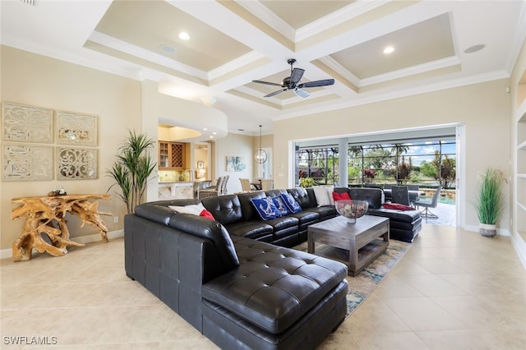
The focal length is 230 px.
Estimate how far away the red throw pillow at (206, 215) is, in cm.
260.4
